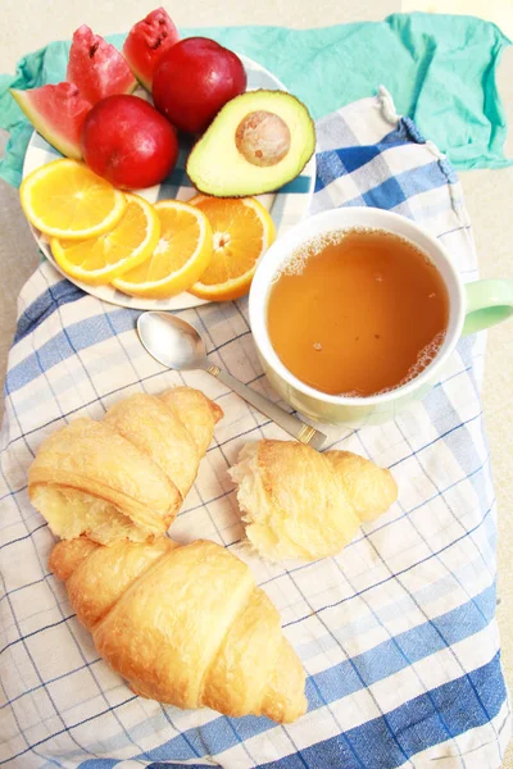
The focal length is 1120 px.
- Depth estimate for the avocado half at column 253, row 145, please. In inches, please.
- 28.4 in.
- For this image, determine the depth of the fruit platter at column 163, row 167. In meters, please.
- 0.748 m.
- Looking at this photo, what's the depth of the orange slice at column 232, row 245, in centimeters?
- 74.0 cm.
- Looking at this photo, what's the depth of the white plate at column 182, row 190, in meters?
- 0.774 m.
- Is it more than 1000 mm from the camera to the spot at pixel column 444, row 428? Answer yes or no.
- No.
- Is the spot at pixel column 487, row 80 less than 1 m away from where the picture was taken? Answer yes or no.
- Yes.
